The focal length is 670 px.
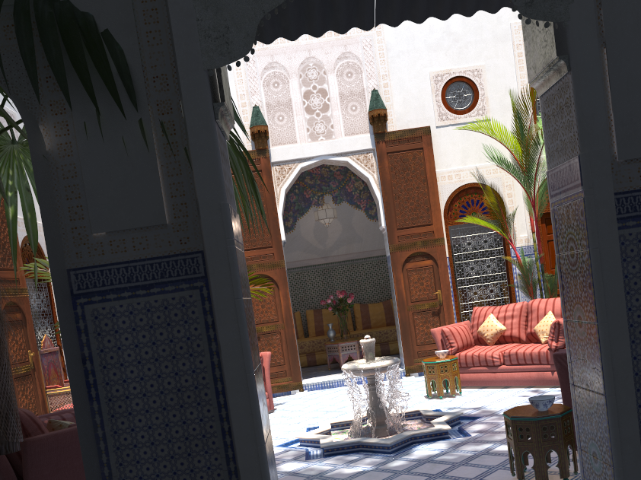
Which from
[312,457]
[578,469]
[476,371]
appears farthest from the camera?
[476,371]

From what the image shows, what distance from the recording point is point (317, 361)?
8.45 m

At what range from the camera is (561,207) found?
226 cm

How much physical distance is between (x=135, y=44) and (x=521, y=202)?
540cm

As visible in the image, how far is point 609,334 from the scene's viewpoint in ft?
6.66

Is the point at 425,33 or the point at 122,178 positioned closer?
the point at 122,178

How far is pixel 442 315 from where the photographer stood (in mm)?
6868

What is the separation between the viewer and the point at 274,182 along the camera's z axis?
23.0ft

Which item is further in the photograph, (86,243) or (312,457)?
(312,457)

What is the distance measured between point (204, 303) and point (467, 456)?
196 centimetres

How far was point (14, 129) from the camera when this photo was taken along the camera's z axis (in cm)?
643

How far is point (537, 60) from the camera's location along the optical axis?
2.28 meters

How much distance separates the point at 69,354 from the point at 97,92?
2.91 ft

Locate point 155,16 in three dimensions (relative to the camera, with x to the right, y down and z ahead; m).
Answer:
(-0.55, -0.74, 2.38)

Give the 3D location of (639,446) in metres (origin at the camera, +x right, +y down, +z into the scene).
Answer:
(1.00, 0.64, 2.00)

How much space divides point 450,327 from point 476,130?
1.89m

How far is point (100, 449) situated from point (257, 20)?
1.49 m

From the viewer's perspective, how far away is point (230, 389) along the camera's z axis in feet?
6.56

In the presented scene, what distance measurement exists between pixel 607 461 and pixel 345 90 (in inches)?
219

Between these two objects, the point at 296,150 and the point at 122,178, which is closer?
the point at 122,178

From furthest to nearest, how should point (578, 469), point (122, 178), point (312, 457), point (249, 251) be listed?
point (249, 251), point (312, 457), point (578, 469), point (122, 178)

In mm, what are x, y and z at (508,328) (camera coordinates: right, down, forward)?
(1666, 776, 5834)

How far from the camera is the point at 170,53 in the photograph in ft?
7.79
